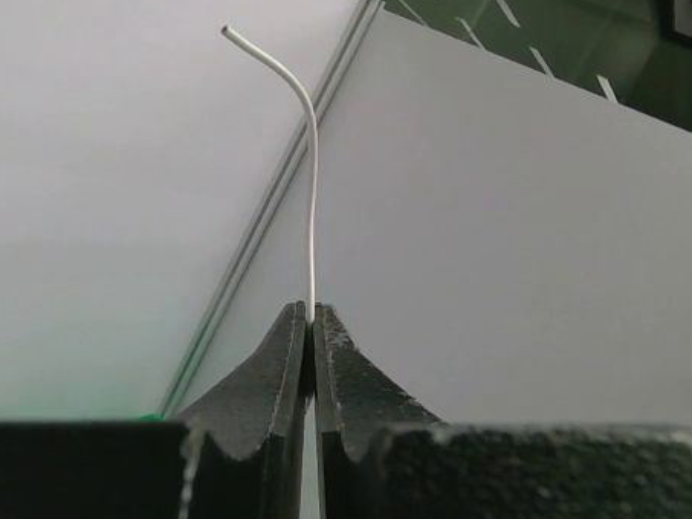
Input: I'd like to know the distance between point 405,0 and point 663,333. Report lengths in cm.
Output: 195.1
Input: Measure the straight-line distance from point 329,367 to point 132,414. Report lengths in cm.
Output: 116.4
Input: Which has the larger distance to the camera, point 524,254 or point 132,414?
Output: point 132,414
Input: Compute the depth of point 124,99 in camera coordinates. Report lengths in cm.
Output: 74.8
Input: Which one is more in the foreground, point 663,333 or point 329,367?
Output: point 329,367
